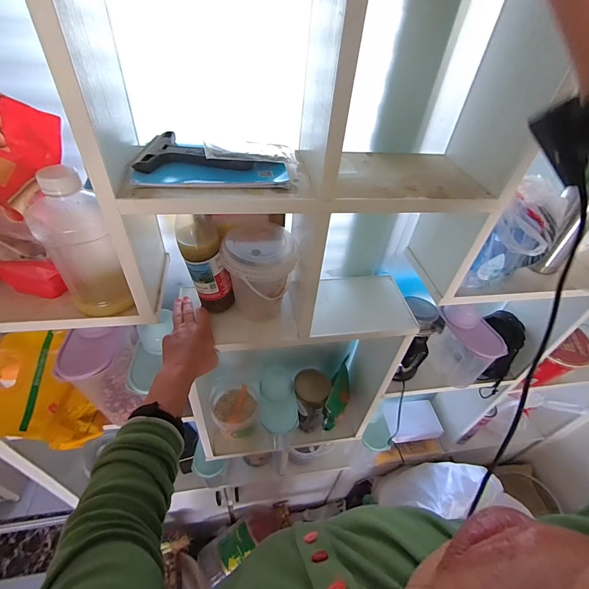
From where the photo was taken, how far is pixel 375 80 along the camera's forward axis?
1.558ft

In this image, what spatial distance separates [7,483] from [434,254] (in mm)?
2033

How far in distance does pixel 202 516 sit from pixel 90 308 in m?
1.11

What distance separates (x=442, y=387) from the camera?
81.7cm

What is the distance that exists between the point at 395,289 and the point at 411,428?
0.61 m

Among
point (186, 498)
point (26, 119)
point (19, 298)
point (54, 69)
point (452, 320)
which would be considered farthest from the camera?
point (186, 498)

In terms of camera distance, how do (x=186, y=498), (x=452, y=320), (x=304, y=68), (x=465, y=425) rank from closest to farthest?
(x=304, y=68), (x=452, y=320), (x=465, y=425), (x=186, y=498)

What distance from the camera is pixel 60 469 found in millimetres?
812

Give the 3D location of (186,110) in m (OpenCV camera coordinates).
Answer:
(-0.150, -0.255, 0.456)

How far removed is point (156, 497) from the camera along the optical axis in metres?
0.36

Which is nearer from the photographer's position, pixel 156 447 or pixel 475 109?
pixel 156 447

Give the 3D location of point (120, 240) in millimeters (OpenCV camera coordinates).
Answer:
(-208, -65, 392)

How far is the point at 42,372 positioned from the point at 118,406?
152 millimetres

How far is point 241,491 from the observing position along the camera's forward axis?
1.10 meters

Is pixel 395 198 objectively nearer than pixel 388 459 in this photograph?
Yes

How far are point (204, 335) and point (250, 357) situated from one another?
39.5cm

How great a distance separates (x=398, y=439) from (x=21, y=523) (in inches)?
71.37

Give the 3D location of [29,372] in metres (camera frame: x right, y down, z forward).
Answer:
(-0.450, 0.133, 0.558)

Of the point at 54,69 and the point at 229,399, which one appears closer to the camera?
the point at 54,69

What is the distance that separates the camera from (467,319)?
2.439 feet

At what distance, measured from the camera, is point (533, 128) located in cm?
27.7

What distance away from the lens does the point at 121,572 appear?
255 millimetres

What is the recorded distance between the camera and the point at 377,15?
1.411 ft
